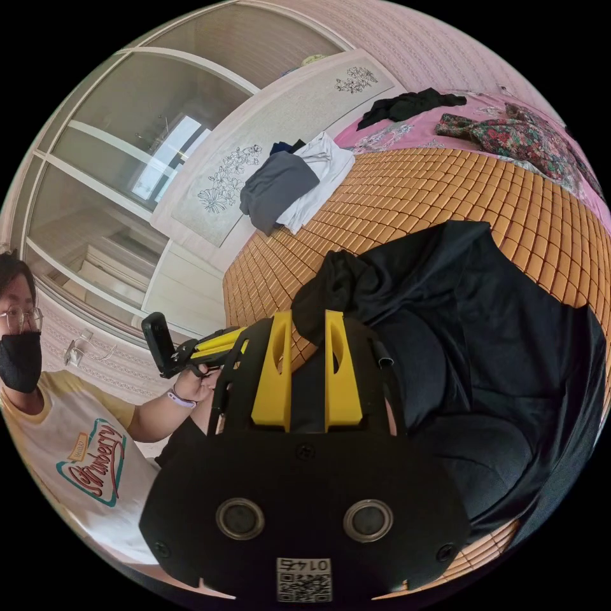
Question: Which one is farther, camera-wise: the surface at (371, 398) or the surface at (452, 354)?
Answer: surface at (452, 354)

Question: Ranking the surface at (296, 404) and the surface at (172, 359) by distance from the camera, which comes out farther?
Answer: surface at (296, 404)

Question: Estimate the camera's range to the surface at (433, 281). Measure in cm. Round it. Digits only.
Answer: 21

